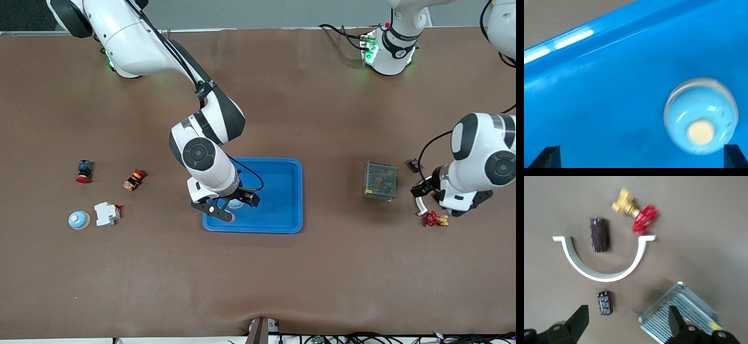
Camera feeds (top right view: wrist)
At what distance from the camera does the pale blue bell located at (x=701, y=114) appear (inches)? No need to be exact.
Around 9 in
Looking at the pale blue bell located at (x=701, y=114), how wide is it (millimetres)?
Around 63 mm
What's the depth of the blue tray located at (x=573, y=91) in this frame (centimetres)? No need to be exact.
Around 27 cm
